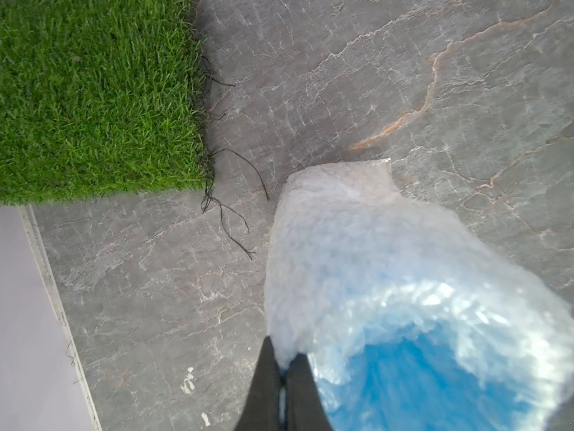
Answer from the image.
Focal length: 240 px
How far from the camera would you say the surface at 73,398 is? 34.2 cm.
Say whether the grey counter located at 339,74 is located less than 60 cm from the camera that shot this. Yes.
Tell me the distance between the camera and the surface at 220,113. 25.6 cm.
Depth ordering question: the surface at 131,366 in front of the surface at 76,175 relative to the camera? No.
Guess how far the surface at 255,67 is from the lens. 24.6 cm.
In this photo, does the surface at 273,344 lie less than 3.9 cm from the point the shot was taken from? No.
Estimate the distance between the camera and the surface at 443,304. 7.1 cm.
